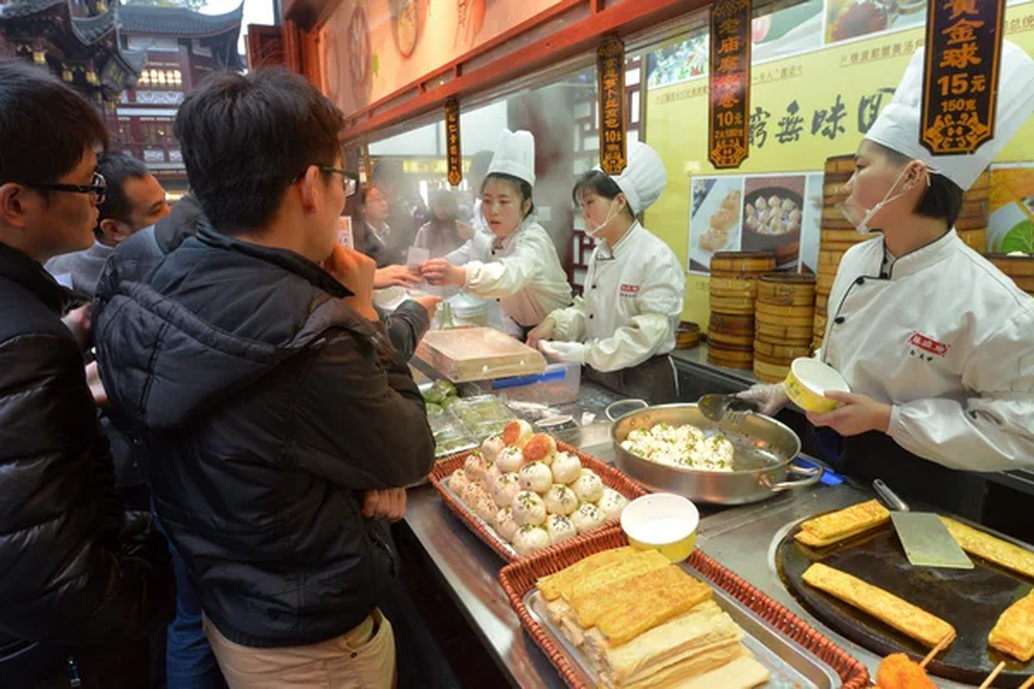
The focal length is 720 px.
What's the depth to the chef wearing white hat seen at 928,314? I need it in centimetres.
approx. 128 cm

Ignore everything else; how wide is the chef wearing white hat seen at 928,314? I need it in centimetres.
approx. 53 cm

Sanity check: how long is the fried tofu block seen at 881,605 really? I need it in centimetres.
approx. 21 cm

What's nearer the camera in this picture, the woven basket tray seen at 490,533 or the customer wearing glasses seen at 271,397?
the customer wearing glasses

